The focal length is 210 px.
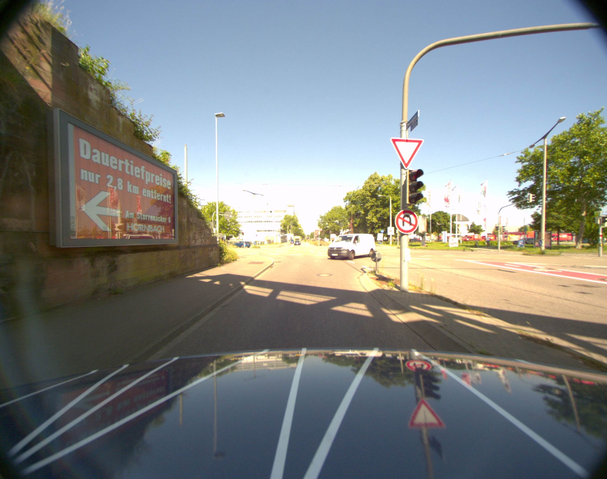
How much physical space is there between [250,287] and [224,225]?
233ft

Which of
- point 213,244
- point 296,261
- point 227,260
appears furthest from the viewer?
point 296,261

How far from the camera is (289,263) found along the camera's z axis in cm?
1483

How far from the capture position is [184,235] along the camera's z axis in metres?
9.24

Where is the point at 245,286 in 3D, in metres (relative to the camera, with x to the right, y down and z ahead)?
(-2.08, 1.58, 7.50)

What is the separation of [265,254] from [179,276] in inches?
577

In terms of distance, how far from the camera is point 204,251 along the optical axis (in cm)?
1085

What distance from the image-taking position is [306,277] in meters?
9.31

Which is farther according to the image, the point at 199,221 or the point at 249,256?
the point at 249,256

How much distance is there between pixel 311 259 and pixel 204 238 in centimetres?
904

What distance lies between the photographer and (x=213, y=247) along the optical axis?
475 inches

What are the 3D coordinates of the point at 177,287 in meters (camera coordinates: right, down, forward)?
(-4.39, 1.55, 7.34)

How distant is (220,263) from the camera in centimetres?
1273

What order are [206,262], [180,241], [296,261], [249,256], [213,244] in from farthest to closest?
[249,256], [296,261], [213,244], [206,262], [180,241]

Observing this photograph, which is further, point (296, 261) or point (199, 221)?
point (296, 261)

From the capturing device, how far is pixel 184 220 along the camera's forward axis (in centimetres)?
888

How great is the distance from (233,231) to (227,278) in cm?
7093

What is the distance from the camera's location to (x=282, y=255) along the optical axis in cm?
2161

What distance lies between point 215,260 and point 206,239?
150cm

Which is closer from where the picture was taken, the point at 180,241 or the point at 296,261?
the point at 180,241

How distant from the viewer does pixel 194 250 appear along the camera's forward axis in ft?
32.7

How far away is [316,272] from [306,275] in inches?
52.6

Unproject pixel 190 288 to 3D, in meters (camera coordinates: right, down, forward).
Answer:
(-3.84, 1.56, 7.18)
